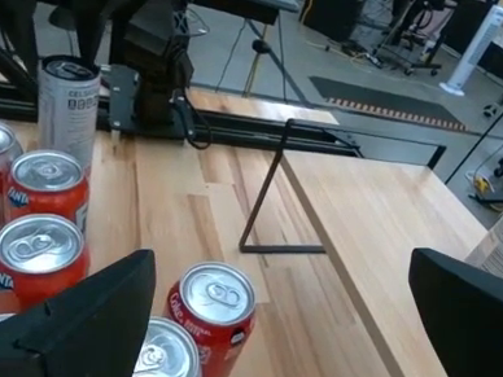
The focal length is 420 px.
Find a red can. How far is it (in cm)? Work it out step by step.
Pixel: (209, 306)
Endpoints: (198, 264), (230, 372)
Apparent span = sqrt((230 - 198)^2 + (372 - 264)^2) = 113 px
Real span: about 8.4 cm
Depth = focal length * real span / apparent span = 420 * 8.4 / 113 = 31.2 cm
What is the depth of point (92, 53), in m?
0.413
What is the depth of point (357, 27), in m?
4.564
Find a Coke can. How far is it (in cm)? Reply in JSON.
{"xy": [39, 258], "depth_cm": 27.5}
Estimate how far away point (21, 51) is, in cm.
35.5
